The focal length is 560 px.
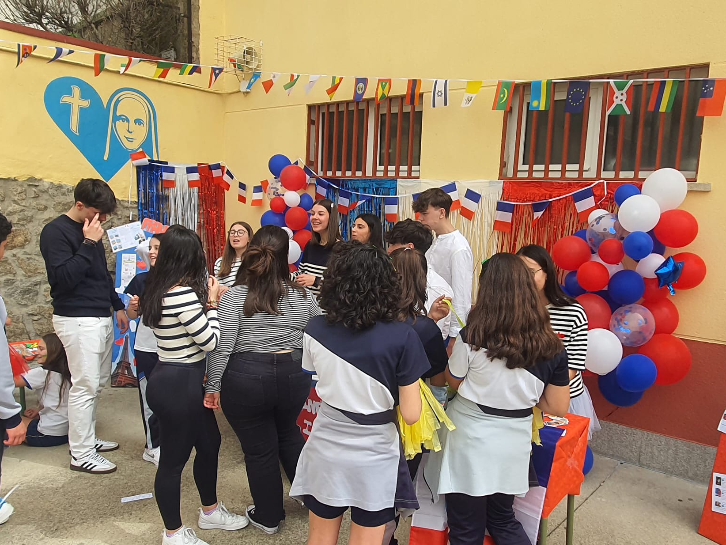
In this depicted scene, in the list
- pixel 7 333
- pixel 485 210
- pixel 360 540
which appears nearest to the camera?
pixel 360 540

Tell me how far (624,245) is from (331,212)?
220cm

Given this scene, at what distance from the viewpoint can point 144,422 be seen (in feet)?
13.3

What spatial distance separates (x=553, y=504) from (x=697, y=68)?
300 cm

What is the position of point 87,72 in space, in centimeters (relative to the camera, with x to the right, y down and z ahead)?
(-276, -202, 583)

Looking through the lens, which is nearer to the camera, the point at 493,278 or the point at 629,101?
the point at 493,278

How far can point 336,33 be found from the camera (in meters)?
5.59

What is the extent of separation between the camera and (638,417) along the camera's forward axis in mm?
3894

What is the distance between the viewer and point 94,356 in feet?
12.4

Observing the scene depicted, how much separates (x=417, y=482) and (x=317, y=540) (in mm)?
514

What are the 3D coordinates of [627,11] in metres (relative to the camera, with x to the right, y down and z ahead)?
(1.85, -1.82, 3.79)

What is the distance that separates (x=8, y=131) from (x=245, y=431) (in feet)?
13.8

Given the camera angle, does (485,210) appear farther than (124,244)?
No

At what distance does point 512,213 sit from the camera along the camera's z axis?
4.32m

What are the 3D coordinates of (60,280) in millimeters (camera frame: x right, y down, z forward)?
(-1826, 47, 3522)

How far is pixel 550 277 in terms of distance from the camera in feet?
9.50

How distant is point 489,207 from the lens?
14.8 feet

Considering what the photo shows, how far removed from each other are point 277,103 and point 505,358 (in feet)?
15.7

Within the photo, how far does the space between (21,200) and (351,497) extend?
4824 millimetres

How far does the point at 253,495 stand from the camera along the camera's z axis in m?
3.02

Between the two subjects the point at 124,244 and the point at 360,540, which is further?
the point at 124,244

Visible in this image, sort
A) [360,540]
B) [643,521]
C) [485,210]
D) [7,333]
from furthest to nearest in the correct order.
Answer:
[7,333], [485,210], [643,521], [360,540]

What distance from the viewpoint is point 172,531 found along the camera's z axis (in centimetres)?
283
